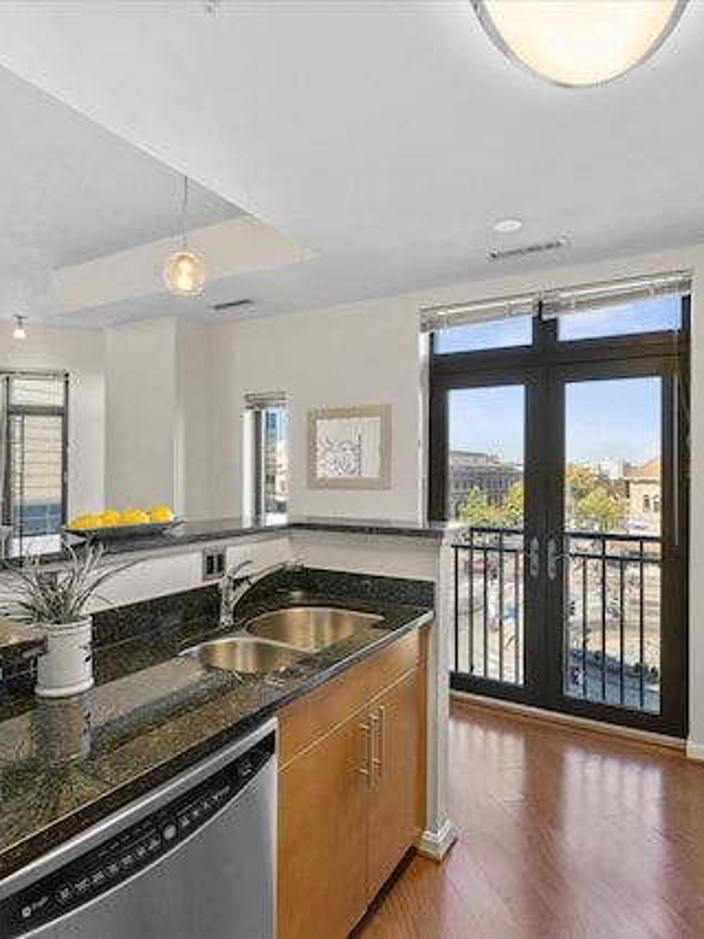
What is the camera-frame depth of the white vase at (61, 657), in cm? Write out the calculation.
Edges: (65, 623), (65, 697)
Actual size across the line of sight ≈ 17.1 cm
Size in the image = 697 - 623 = 74 px
Focal length ≈ 560 px
Distance = focal length × actual size / size in the image = 560 × 17.1 / 74 = 129.4 cm
